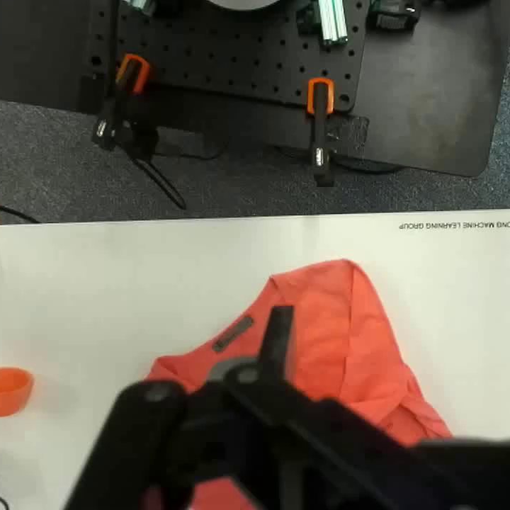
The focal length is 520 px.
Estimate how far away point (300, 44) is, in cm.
56.9
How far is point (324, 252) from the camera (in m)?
0.64
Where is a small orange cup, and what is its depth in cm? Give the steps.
Location: (5, 383)
Edges: (5, 367), (5, 416)
Span in pixels = 416 - 367 = 49 px
Physical span: about 6.3 cm
Depth = focal length * physical span / span in pixels = 520 * 6.3 / 49 = 66.9 cm
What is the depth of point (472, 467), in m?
0.09
